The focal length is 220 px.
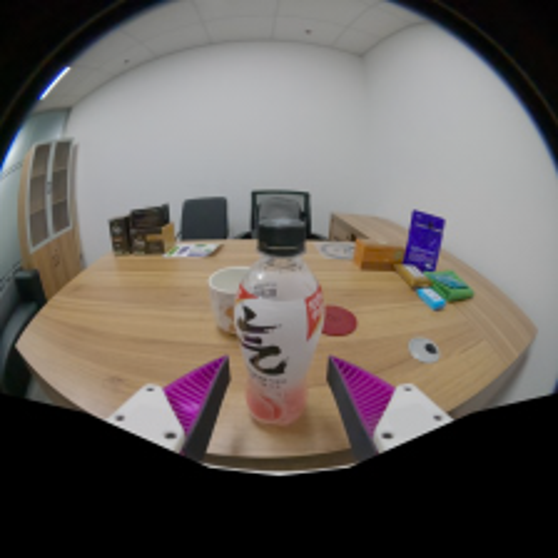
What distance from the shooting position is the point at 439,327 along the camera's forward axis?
1.157ft

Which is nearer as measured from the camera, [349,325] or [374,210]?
[349,325]

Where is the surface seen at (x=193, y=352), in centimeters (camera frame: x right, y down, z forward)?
(-13.1, 11.3, 30.0)

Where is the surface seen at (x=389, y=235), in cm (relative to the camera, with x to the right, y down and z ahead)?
(57.8, -22.5, 102.3)

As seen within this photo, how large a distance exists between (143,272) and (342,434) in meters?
0.615

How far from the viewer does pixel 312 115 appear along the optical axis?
1493 millimetres

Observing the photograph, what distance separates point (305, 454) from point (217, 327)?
252 mm

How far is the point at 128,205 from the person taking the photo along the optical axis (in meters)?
1.629

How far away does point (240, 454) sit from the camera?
165 mm

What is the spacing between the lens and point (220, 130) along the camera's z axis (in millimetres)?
1485

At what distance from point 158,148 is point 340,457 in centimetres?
220.3

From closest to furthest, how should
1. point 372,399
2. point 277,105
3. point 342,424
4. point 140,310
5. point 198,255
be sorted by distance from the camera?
1. point 372,399
2. point 342,424
3. point 140,310
4. point 198,255
5. point 277,105

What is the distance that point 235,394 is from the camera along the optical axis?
0.241 meters

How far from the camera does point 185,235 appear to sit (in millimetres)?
1566

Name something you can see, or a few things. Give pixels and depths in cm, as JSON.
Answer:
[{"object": "wooden table", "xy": [113, 325], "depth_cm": 32.7}]

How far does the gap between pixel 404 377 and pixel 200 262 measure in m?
0.586

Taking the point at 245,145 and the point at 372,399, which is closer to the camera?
the point at 372,399

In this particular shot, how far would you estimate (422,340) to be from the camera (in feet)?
1.066
